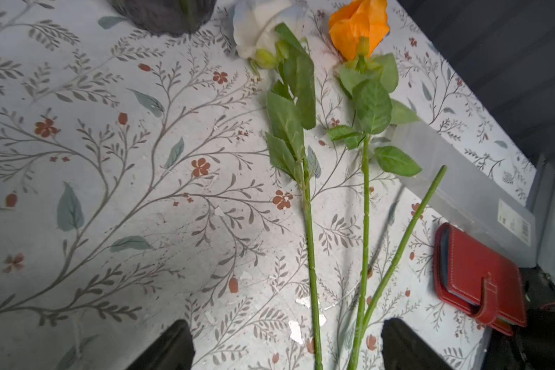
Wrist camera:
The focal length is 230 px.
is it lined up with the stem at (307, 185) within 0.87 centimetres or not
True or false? false
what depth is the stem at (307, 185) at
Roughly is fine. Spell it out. twenty-one centimetres
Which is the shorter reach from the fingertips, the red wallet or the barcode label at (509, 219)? the red wallet
